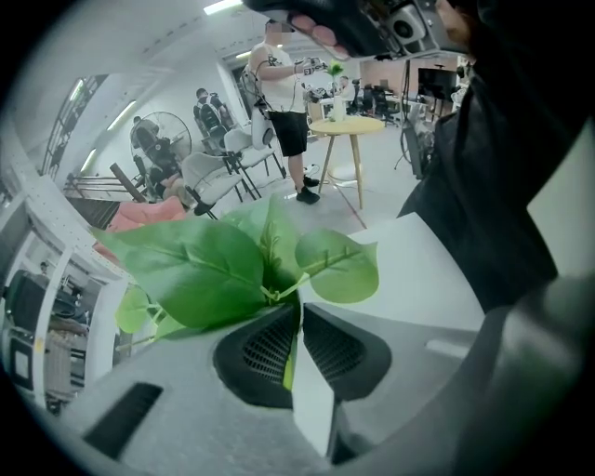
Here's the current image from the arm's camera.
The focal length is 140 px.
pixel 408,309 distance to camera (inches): 6.1
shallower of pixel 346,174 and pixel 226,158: pixel 226,158
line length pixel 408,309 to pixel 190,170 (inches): 68.5
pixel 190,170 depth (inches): 44.4
